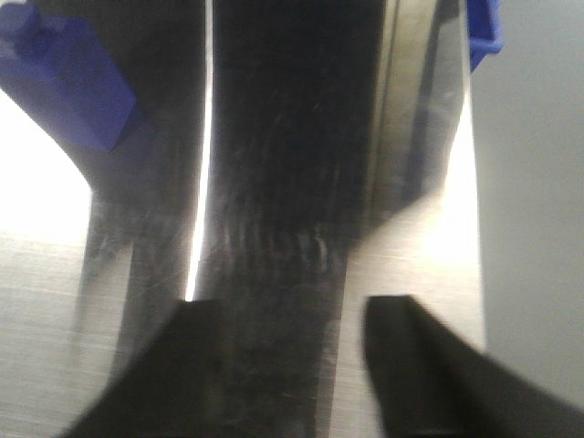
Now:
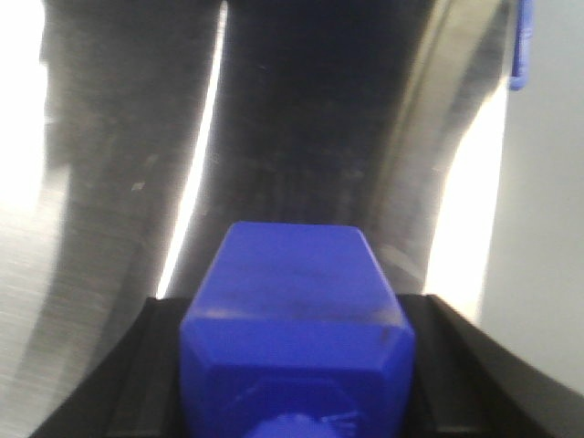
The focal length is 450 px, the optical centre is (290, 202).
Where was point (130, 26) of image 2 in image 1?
out of view
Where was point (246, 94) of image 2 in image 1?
[220, 18]
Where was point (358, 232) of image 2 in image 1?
moved
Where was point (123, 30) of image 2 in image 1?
out of view
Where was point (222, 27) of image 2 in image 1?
out of view
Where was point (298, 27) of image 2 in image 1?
out of view
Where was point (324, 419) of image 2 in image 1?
out of view
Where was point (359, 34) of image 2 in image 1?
out of view
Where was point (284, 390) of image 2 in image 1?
out of view
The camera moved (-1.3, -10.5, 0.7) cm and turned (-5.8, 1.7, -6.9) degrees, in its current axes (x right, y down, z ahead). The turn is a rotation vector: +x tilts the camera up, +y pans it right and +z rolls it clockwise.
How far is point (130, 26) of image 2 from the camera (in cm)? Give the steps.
Match in image 1: out of view, so can't triangulate
Estimated depth ≈ 34.7 cm
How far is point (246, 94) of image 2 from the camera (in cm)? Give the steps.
Match in image 1: (220, 18)
Lens distortion: small
Without the rotation = (220, 18) rotated by (5.8, -1.7, 6.9) degrees = (229, -47)
Disparity in y = -47 - 94 = -141 px
Pixels from centre = -47 - 202 = -249 px
Depth = (focal length · move down - pixels from centre · move ahead) / disparity = (450 · (-10.5) - (-249) · 0.7) / (-141) = (-4725 - (-174.3)) / (-141) = -4550.7 / (-141) = 32.3 cm
